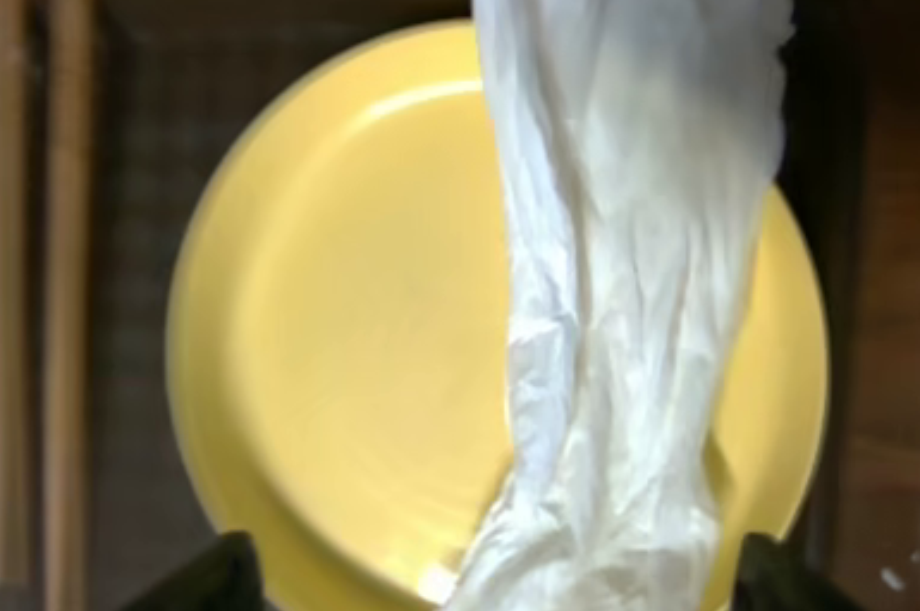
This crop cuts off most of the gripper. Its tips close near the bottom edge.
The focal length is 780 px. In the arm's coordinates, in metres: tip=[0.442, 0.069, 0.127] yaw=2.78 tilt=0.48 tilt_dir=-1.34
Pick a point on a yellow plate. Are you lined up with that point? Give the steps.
Yellow plate: at (338, 294)
Going straight down, the gripper lands at: (608, 435)
Error right in the image: about -0.084 m
Error up in the image: about 0.036 m
Image right, in the arm's axes = (cos(yaw), sin(yaw)) = (cos(2.78), sin(2.78)) = (-0.935, 0.354)
Image up, in the arm's axes = (-sin(yaw), cos(yaw)) = (-0.354, -0.935)
Move = error right * image right + error up * image up = -0.084 * (-0.935, 0.354) + 0.036 * (-0.354, -0.935) = (0.066, -0.063) m
Target = tip + move = (0.442, 0.069) + (0.066, -0.063) = (0.508, 0.006) m
Length of the move = sqrt(0.066^2 + (-0.063)^2) = 0.091 m
Lined up (within 0.02 m)? 0.091 >= 0.02, so no
